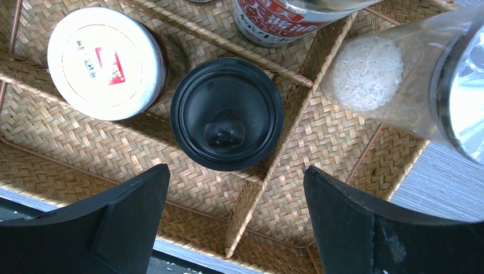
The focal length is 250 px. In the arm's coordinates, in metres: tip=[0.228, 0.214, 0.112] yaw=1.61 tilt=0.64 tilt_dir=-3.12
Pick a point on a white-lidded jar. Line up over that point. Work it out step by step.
White-lidded jar: at (108, 61)
Going straight down, the gripper lands at: (233, 169)
Error right in the image ≈ -0.069 m
Error up in the image ≈ 0.063 m
Image right, in the arm's axes = (cos(yaw), sin(yaw)) = (cos(1.61), sin(1.61)) = (-0.039, 0.999)
Image up, in the arm's axes = (-sin(yaw), cos(yaw)) = (-0.999, -0.039)
Move = error right × image right + error up × image up = -0.069 × (-0.039, 0.999) + 0.063 × (-0.999, -0.039) = (-0.060, -0.071) m
Goal = tip + move = (0.228, 0.214) + (-0.060, -0.071) = (0.168, 0.143) m
Distance to move = √((-0.060)² + (-0.071)²) = 0.093 m
Lined up to begin with (within 0.02 m)? 0.093 ≥ 0.02, so no
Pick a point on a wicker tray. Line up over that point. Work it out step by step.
Wicker tray: at (343, 142)
Going straight down, the gripper lands at: (233, 169)
Error right in the image ≈ 0.113 m
Error up in the image ≈ -0.009 m (as if seen from straight overhead; perspective puts the point's pixel above the landing spot)
Image right, in the arm's axes = (cos(yaw), sin(yaw)) = (cos(1.61), sin(1.61)) = (-0.039, 0.999)
Image up, in the arm's axes = (-sin(yaw), cos(yaw)) = (-0.999, -0.039)
Move = error right × image right + error up × image up = 0.113 × (-0.039, 0.999) + (-0.009) × (-0.999, -0.039) = (0.005, 0.113) m
Goal = tip + move = (0.228, 0.214) + (0.005, 0.113) = (0.233, 0.327) m
Distance to move = √(0.005² + 0.113²) = 0.113 m
Lined up to begin with (within 0.02 m)? 0.113 ≥ 0.02, so no
